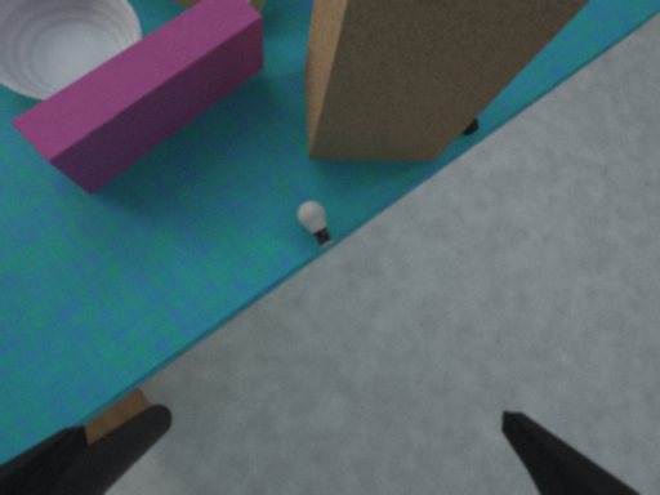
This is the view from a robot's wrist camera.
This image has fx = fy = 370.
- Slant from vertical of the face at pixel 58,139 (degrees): 90°
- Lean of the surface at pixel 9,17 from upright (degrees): 35°
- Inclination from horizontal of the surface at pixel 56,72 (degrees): 0°
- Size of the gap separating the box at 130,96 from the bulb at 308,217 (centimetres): 10.5 cm
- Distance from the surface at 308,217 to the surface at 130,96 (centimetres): 13.0 cm
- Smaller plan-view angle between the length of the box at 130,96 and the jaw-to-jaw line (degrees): 44°
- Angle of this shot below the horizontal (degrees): 74°
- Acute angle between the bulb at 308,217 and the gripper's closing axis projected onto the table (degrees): 64°
